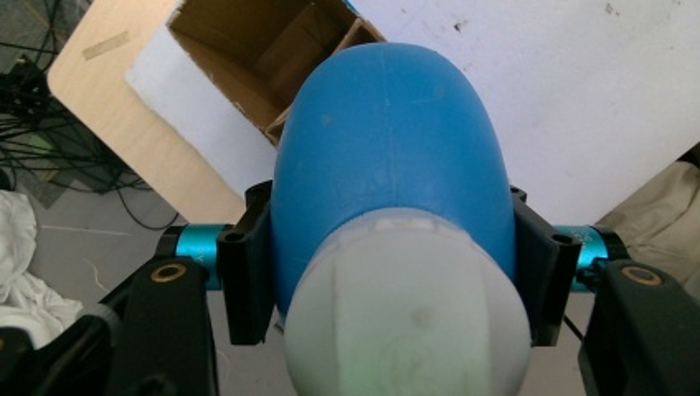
camera-to-box distance: 381 mm.
the point at column 210, row 192 distance from lens: 465 mm.
the bottle located at column 388, row 155 depth estimate: 80 mm.
